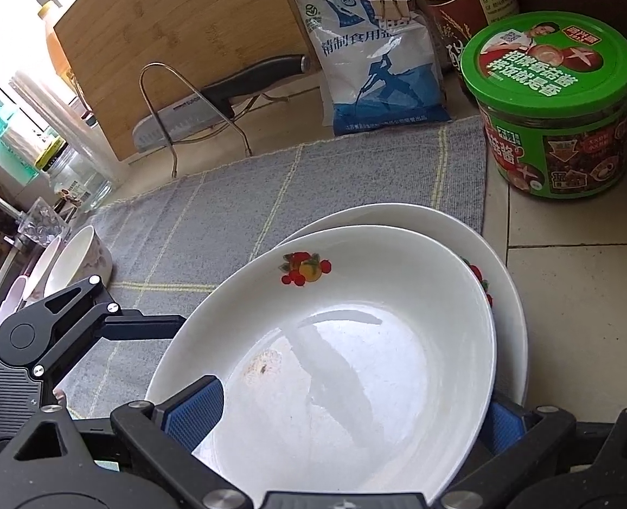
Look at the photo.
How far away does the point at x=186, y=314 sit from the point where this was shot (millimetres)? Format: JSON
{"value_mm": 333}

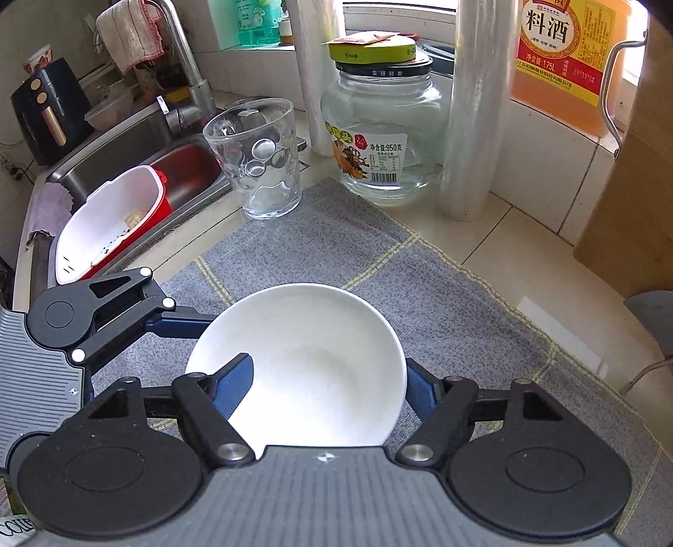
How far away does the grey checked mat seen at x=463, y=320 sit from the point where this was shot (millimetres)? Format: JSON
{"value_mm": 207}

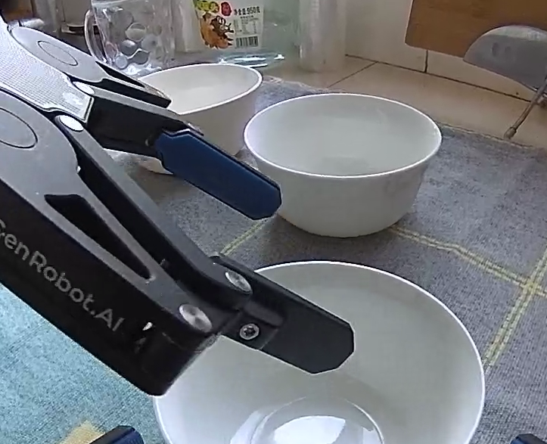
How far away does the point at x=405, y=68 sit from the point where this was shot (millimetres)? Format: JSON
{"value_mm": 571}

